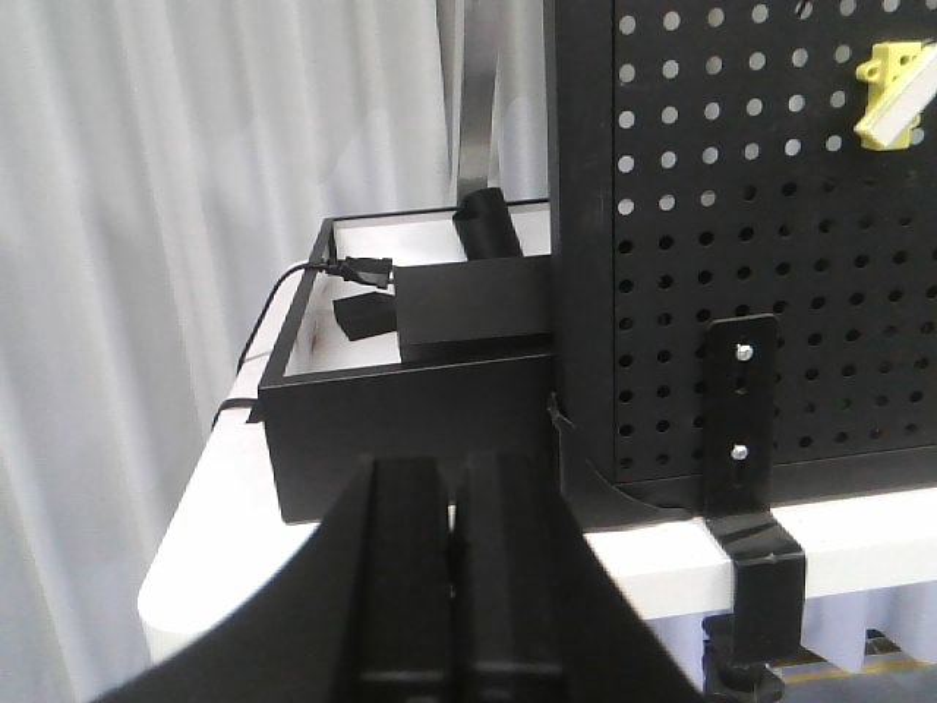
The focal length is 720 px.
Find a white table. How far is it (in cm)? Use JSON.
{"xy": [218, 558], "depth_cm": 32.9}
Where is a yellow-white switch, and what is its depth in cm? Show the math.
Pixel: (893, 95)
Edges: (894, 150), (897, 42)
Size in the image = √((897 - 894)² + (150 - 42)²) = 108 px
Real size ≈ 3.8 cm
Depth = focal length × real size / size in the image = 720 × 3.8 / 108 = 25.3 cm
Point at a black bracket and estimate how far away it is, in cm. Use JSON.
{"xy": [751, 440], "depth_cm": 31.1}
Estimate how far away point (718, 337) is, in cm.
29.6
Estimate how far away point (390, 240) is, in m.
0.681
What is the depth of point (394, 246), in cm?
67.7
